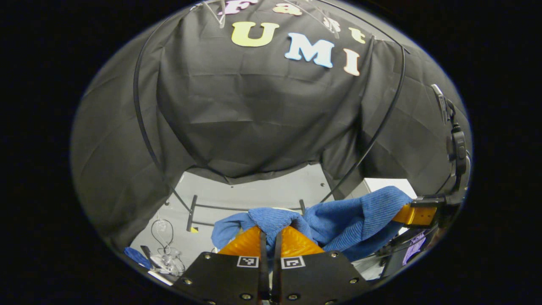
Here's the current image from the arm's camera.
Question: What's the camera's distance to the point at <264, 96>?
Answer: 32 inches or so.

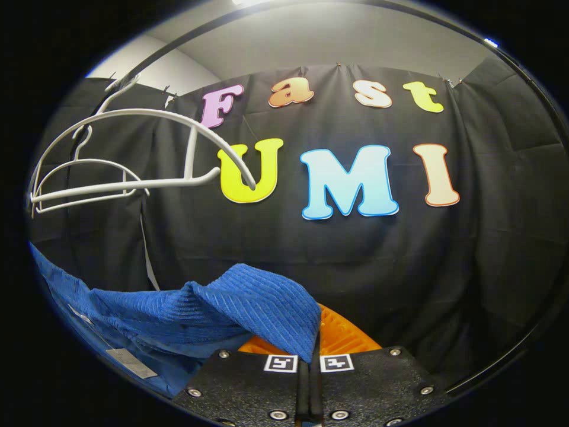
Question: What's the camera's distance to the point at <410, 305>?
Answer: 21 inches or so.

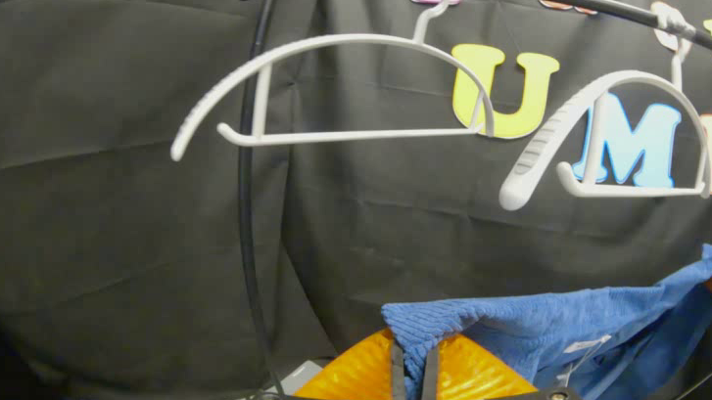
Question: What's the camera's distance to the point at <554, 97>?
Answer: 30 inches or so.

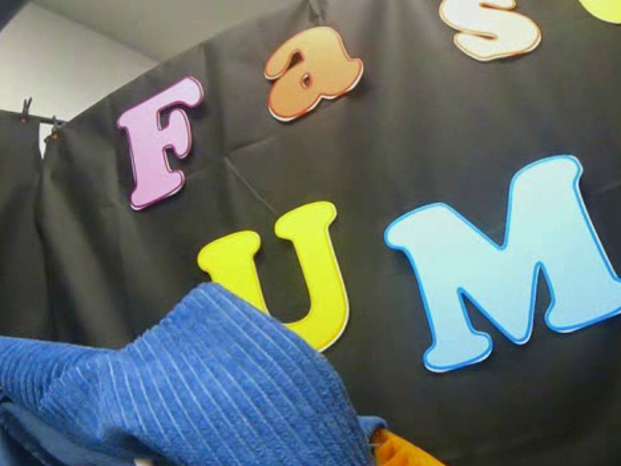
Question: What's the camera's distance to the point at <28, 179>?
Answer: 42 inches or so.

